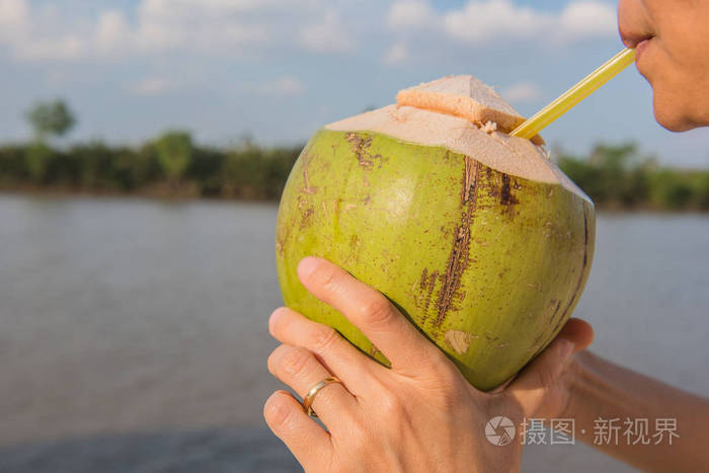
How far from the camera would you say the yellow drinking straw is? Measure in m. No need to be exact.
0.38

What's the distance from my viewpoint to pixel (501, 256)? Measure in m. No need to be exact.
0.37

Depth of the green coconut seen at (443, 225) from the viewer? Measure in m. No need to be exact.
0.37

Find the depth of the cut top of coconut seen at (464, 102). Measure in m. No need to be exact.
0.39

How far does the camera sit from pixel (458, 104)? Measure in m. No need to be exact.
0.39

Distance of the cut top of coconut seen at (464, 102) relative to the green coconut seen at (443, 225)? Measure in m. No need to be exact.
0.07

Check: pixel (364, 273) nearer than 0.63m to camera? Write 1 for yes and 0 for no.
1

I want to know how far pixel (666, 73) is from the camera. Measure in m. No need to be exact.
0.35

